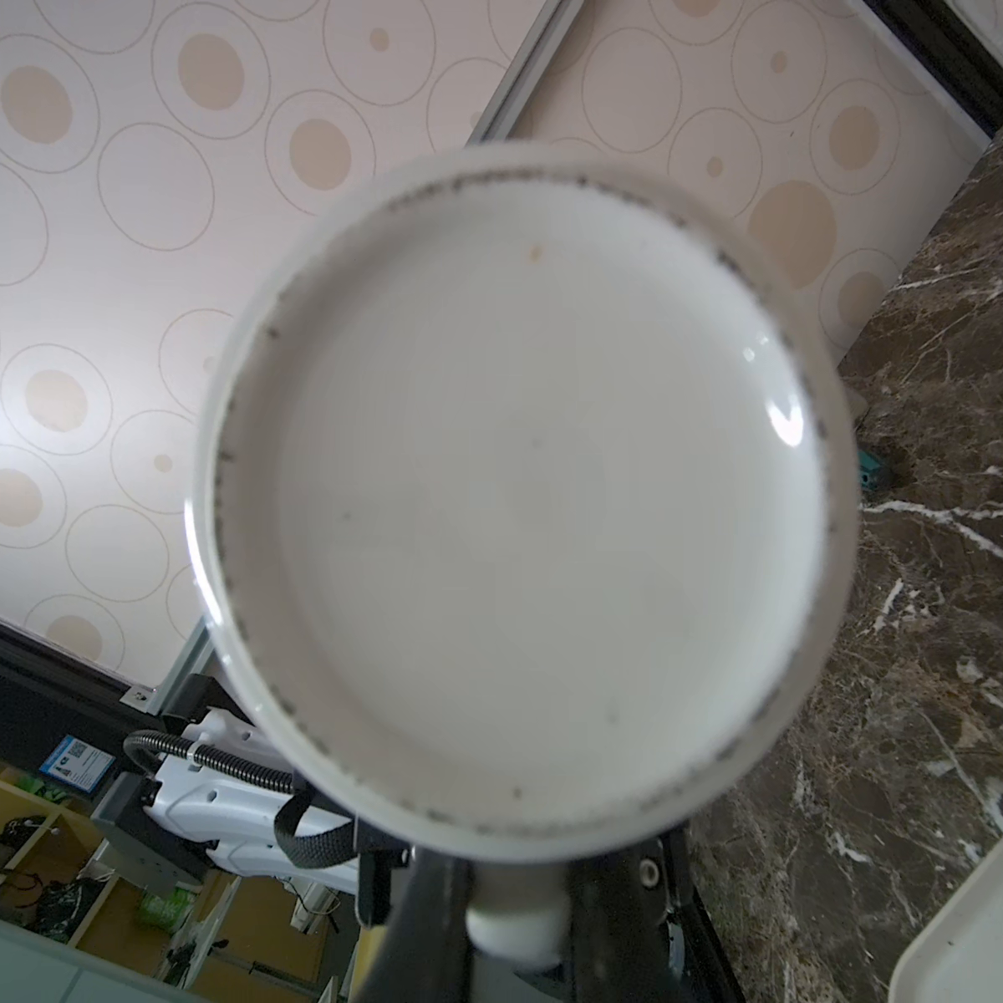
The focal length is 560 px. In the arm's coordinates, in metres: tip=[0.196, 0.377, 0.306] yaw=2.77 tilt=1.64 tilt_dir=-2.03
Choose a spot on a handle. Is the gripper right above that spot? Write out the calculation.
Handle: pixel (516, 925)
Spot straight below the gripper: right of the image
Error right in the image ≈ 0.006 m, ignoring height (the point only appears left of the landing spot because of the viewpoint)
Error up in the image ≈ -0.022 m
Image right, in the arm's axes = (cos(yaw), sin(yaw)) = (cos(2.77), sin(2.77)) = (-0.932, 0.363)
Image up, in the arm's axes = (-sin(yaw), cos(yaw)) = (-0.363, -0.932)
Move = error right × image right + error up × image up = 0.006 × (-0.932, 0.363) + (-0.022) × (-0.363, -0.932) = (0.002, 0.023) m
Target = tip + move = (0.196, 0.377) + (0.002, 0.023) = (0.198, 0.400) m
Length of the move = √(0.002² + 0.023²) = 0.023 m
Lined up (within 0.02 m)? 0.023 ≥ 0.02, so no
